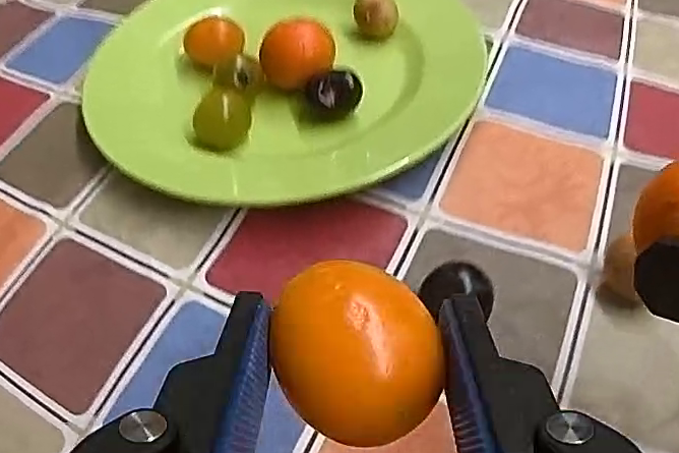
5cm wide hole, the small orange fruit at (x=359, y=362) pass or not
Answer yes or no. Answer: yes
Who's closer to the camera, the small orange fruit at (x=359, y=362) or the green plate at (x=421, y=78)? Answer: the small orange fruit
